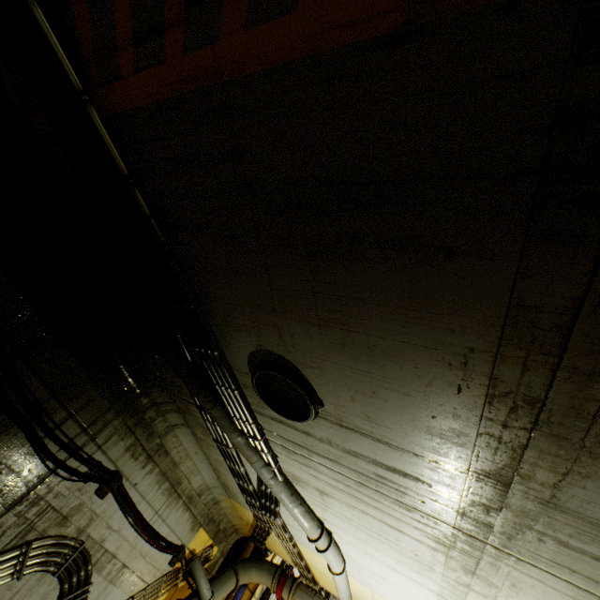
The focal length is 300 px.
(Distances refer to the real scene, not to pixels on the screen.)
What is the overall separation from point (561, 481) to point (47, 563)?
21.0ft

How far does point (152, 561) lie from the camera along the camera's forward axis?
6004 mm

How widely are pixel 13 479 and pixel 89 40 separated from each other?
198 inches

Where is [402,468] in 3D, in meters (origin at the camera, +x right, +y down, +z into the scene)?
(0.99, 1.62, 2.89)

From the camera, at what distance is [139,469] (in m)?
5.43

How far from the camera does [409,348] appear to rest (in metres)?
2.08

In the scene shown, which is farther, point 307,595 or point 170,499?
point 307,595

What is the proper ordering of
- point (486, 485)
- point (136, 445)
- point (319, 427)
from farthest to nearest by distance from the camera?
point (136, 445) > point (319, 427) > point (486, 485)

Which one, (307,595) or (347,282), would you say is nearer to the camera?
(347,282)

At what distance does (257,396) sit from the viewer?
362cm

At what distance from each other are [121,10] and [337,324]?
7.96 feet

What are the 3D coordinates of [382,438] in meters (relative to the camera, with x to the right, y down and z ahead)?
(0.77, 1.29, 2.80)

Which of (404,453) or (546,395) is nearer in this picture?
(546,395)

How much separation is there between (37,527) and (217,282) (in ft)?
15.2

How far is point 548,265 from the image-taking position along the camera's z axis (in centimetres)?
141

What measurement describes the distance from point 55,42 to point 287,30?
69.2 inches

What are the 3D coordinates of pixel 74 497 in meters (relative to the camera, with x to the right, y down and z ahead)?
(-3.42, 2.99, 4.55)

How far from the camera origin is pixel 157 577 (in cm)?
617

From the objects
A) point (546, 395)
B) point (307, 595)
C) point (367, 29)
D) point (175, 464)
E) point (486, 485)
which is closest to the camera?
point (367, 29)

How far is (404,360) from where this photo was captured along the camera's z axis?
7.08 feet

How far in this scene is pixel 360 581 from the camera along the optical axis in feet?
18.0

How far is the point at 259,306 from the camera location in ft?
8.77

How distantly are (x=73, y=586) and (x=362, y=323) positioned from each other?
20.8 feet
